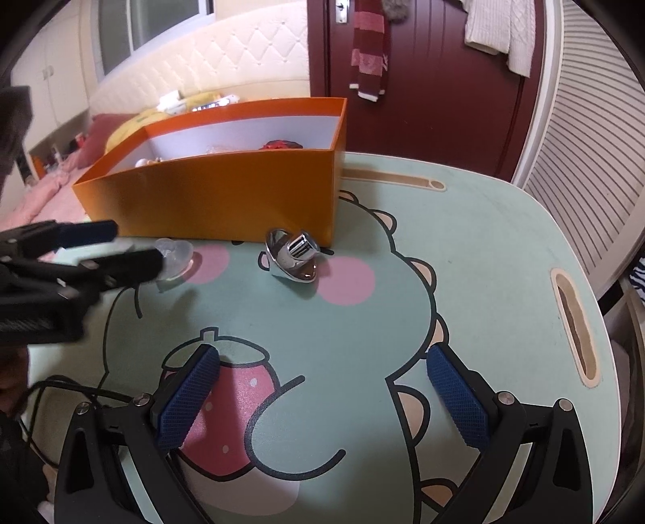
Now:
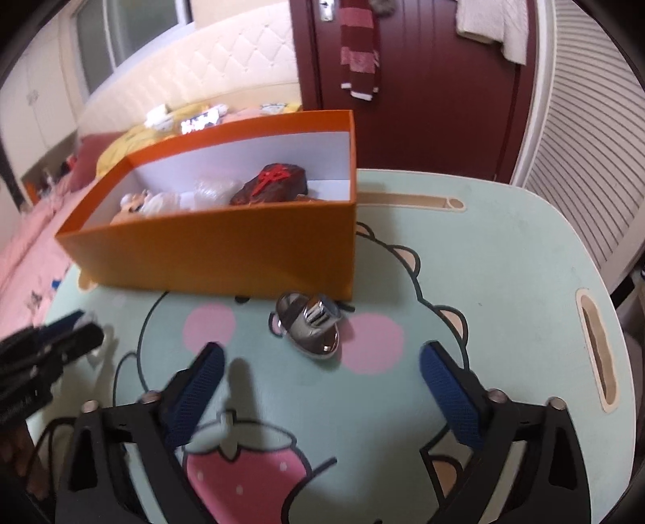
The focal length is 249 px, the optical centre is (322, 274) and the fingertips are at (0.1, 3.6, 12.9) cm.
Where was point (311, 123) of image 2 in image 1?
[310, 108]
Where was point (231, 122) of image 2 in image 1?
[242, 102]
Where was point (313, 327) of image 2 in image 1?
[295, 258]
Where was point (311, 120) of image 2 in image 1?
[310, 104]
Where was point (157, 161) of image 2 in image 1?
[170, 133]
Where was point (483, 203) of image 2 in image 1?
[463, 186]
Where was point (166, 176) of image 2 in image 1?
[177, 148]
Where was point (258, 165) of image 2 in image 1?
[262, 141]
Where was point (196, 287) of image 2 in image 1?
[198, 230]
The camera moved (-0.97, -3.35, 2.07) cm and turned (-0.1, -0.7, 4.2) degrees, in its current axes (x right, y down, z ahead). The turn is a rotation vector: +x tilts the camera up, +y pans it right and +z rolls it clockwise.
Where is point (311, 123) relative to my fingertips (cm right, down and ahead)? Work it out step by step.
Same point in image 1: (310, 108)
Lens distortion: too large to triangulate
Depth by eye ≈ 16.8 cm
Right of the camera ≈ -0.8 cm
Down from the camera ≈ -11.7 cm
Offset = (right, down, depth) - fingertips = (-0.8, -11.7, 16.8) - (0.1, 3.6, 12.9) = (-0.9, -15.3, 3.9) cm
If I closed now, would that point be between the fingertips? no
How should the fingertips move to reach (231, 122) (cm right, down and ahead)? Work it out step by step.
Same point in image 1: (242, 102)
Lens distortion: too large to triangulate
Depth by eye ≈ 16.8 cm
Right of the camera ≈ -7.4 cm
Down from the camera ≈ -12.6 cm
Offset = (right, down, depth) - fingertips = (-7.4, -12.6, 16.8) - (0.1, 3.6, 12.9) = (-7.5, -16.2, 3.9) cm
If I closed now, would that point be between the fingertips? no
